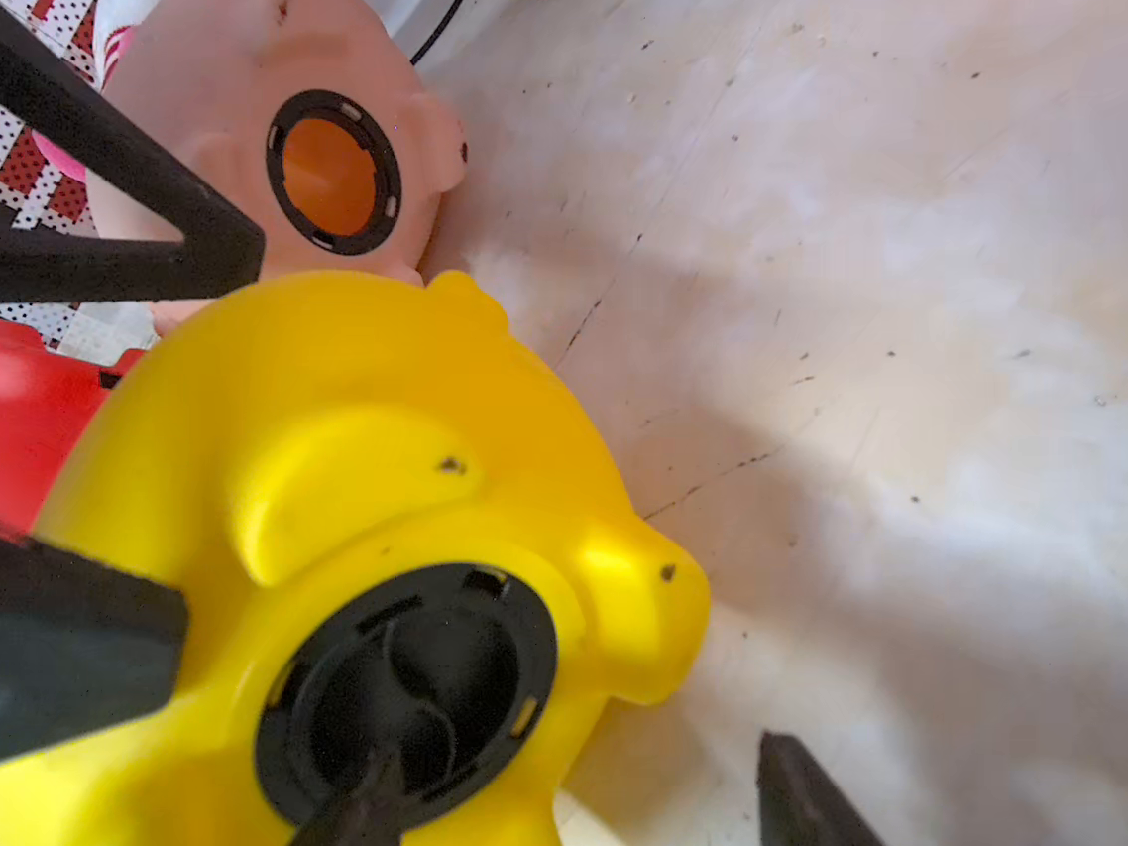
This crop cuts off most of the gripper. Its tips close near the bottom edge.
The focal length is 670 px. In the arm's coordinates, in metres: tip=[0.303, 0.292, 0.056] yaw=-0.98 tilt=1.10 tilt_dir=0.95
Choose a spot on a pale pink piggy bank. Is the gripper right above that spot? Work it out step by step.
Pale pink piggy bank: at (257, 67)
Where the gripper would land: (711, 809)
Offset right in the image: about -0.071 m
Offset up in the image: about 0.161 m
Image right, in the arm's axes = (cos(yaw), sin(yaw)) = (cos(-0.98), sin(-0.98)) = (0.557, -0.830)
Image up, in the arm's axes = (-sin(yaw), cos(yaw)) = (0.830, 0.557)
Move = offset right * image right + offset up * image up = -0.071 * (0.557, -0.830) + 0.161 * (0.830, 0.557) = (0.094, 0.149) m
Target = tip + move = (0.303, 0.292) + (0.094, 0.149) = (0.397, 0.441) m
Length of the move = sqrt(0.094^2 + 0.149^2) = 0.176 m
Lined up (within 0.02 m)? 0.176 >= 0.02, so no
